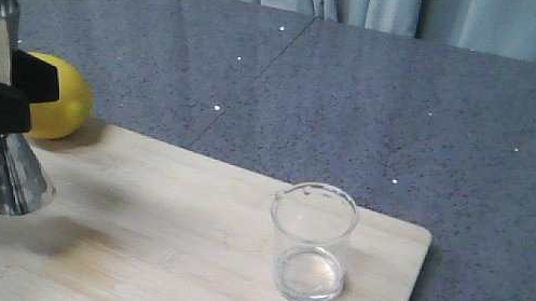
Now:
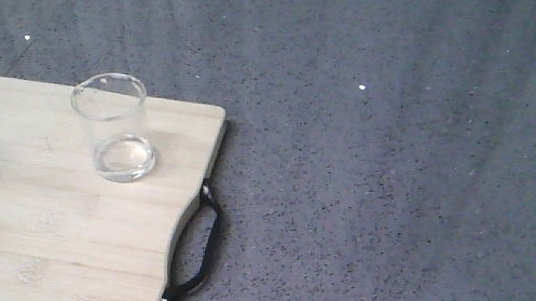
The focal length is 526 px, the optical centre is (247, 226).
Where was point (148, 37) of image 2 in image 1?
[342, 125]
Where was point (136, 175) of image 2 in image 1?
[319, 300]
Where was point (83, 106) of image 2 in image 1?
[282, 216]
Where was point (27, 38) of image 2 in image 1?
[217, 108]
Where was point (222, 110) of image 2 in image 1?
[429, 234]
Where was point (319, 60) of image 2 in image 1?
out of view
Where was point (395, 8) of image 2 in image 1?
out of view
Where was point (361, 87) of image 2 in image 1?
out of view
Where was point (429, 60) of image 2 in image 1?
out of view
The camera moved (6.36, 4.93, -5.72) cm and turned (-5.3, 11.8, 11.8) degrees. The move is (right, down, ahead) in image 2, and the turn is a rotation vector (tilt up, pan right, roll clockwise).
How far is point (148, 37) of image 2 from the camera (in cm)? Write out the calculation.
Match in image 1: (342, 125)
Lens distortion: small
With the camera's turn undone = (342, 125) rotated by (5.3, -11.8, -11.8) degrees = (206, 69)
Disparity in x = 206 − 148 = 58 px
Pixels from centre = 206 − 247 = -41 px
Depth = (focal length × move right − pixels from centre × move ahead) ÷ disparity = (526 × 6.36 − (-41) × (-5.72)) ÷ 58 = (3345.36 − 234.52) ÷ 58 = 3110.84 ÷ 58 = 53.6 cm
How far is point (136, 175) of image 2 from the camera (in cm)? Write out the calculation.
Match in image 1: (319, 300)
Lens distortion: small
With the camera's turn undone = (319, 300) rotated by (5.3, -11.8, -11.8) degrees = (219, 246)
Disparity in x = 219 − 136 = 83 px
Pixels from centre = 219 − 247 = -28 px
Depth = (focal length × move right − pixels from centre × move ahead) ÷ disparity = (526 × 6.36 − (-28) × (-5.72)) ÷ 83 = (3345.36 − 160.16) ÷ 83 = 3185.2 ÷ 83 = 38.4 cm
